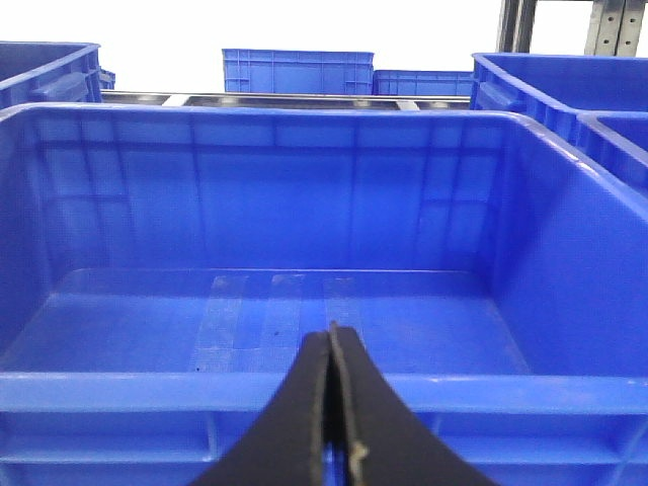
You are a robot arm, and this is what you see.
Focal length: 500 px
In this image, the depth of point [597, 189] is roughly 30 centimeters.
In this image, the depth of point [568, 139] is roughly 45 centimeters.
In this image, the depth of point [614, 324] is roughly 28 centimeters.
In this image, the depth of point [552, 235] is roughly 35 centimeters.
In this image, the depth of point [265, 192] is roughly 45 centimeters.
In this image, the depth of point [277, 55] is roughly 141 centimeters.
